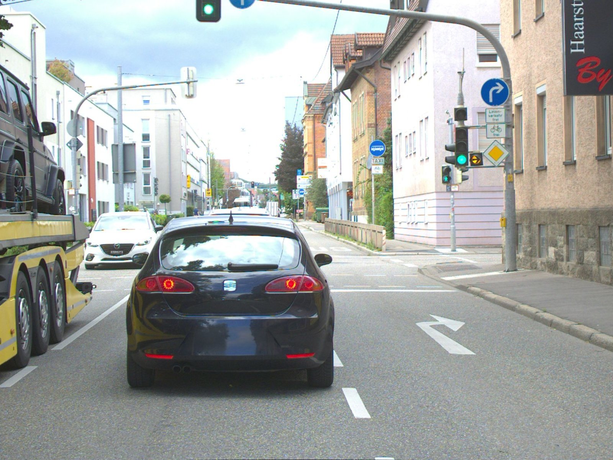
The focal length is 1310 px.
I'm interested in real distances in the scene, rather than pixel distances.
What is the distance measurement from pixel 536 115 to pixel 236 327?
19.1 m

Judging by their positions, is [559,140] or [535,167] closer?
[559,140]

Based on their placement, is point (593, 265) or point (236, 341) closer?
point (236, 341)

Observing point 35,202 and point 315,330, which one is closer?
point 315,330

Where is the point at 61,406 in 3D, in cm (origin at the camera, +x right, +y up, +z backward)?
(-191, -137, -1023)

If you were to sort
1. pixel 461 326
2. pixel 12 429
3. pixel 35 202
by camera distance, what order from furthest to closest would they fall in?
1. pixel 461 326
2. pixel 35 202
3. pixel 12 429

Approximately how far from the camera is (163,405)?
33.1 ft

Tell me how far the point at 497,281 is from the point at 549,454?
57.3 ft

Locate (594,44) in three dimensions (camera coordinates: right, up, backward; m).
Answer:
(4.36, 2.80, -19.97)

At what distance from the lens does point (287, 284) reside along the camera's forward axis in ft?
33.3

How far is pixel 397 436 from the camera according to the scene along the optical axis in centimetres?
884

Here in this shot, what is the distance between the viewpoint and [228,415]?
963 cm

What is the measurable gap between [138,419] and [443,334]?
269 inches

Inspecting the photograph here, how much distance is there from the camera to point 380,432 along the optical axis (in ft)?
30.0

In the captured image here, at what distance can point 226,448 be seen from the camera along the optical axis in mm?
8425

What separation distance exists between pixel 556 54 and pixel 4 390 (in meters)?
17.3

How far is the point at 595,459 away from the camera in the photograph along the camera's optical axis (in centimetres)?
822

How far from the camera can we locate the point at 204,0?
88.2ft

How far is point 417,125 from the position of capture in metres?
50.6

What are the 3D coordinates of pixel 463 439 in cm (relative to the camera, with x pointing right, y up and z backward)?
(105, -139, -881)

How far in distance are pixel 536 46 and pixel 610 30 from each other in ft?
26.4

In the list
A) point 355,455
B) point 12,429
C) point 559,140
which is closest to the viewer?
point 355,455

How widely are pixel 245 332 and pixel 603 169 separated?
1372 centimetres
